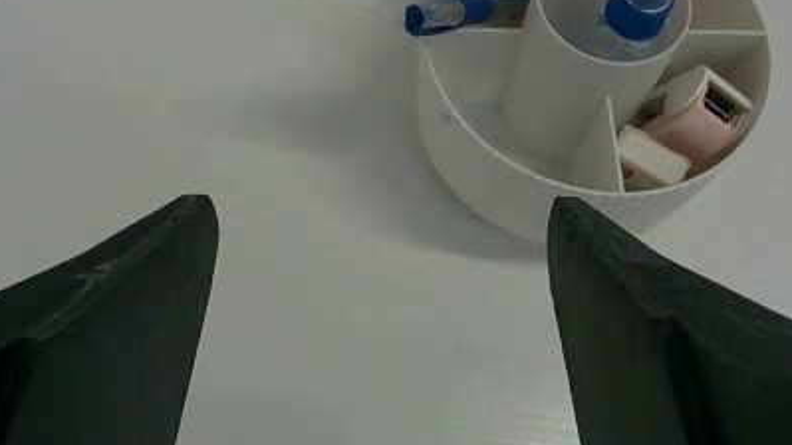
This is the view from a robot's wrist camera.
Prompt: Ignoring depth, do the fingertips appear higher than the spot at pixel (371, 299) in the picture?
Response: Yes.

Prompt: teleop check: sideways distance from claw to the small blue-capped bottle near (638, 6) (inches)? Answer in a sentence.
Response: It comes to 4in to the right.

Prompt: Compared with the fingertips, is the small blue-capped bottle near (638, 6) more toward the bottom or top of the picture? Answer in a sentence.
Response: The small blue-capped bottle near (638, 6) is closer to the top edge than the fingertips.

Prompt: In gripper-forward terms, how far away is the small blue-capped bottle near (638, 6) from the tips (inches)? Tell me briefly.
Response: Looks like 5in.

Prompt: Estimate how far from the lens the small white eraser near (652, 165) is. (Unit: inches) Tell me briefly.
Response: Roughly 12in from the viewpoint.

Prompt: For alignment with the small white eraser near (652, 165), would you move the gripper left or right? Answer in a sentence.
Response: It's right for the small white eraser near (652, 165).

